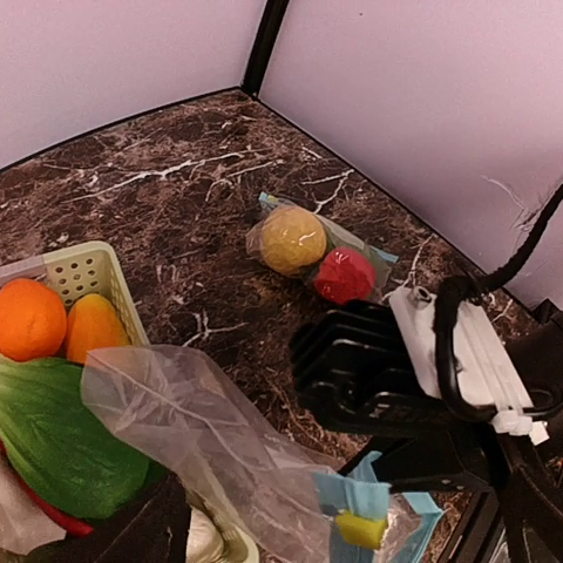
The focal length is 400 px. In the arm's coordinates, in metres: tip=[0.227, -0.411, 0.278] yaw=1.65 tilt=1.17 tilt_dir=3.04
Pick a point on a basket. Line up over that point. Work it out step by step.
Basket: pixel (86, 269)
Going straight down, the gripper lands at: (238, 538)
Gap right in the picture ~ -0.168 m
Gap up in the picture ~ 0.198 m
Picture right, in the arm's axes = (cos(yaw), sin(yaw)) = (cos(1.65), sin(1.65)) = (-0.079, 0.997)
Picture up, in the arm's axes = (-sin(yaw), cos(yaw)) = (-0.997, -0.079)
Move = gap right * picture right + gap up * picture up = -0.168 * (-0.079, 0.997) + 0.198 * (-0.997, -0.079) = (-0.184, -0.183) m
Goal = tip + move = (0.227, -0.411) + (-0.184, -0.183) = (0.043, -0.594) m
Distance to move = sqrt((-0.184)**2 + (-0.183)**2) = 0.260 m
Lined up to begin with (within 0.02 m)? 0.260 >= 0.02, so no
